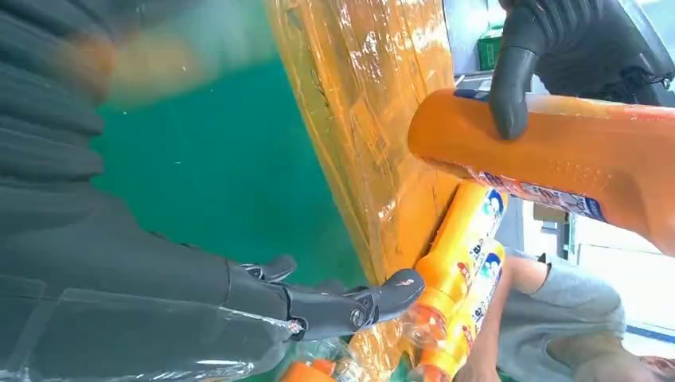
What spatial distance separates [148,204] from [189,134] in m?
0.049

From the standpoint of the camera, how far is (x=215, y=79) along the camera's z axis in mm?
223

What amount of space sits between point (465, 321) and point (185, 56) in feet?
1.591

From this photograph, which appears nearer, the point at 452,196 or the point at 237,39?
the point at 237,39

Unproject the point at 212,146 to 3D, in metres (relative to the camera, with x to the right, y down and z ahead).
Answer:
(-0.083, -0.031, 0.227)

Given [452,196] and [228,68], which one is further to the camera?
[452,196]

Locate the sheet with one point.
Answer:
(374, 120)

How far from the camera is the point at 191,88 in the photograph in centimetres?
21.1

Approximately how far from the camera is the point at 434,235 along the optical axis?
54.3 cm

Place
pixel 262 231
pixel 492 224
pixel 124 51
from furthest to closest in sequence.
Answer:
pixel 492 224, pixel 262 231, pixel 124 51

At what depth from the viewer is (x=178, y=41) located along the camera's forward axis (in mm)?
201

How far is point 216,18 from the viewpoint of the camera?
0.217 metres

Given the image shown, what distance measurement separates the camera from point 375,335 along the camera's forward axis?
406mm

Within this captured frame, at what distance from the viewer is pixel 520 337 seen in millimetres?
821

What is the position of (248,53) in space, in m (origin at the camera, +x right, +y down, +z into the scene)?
(-0.063, -0.098, 0.239)

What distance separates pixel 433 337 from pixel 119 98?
0.393 m

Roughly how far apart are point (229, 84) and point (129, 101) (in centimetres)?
6.6

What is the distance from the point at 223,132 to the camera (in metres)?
0.232
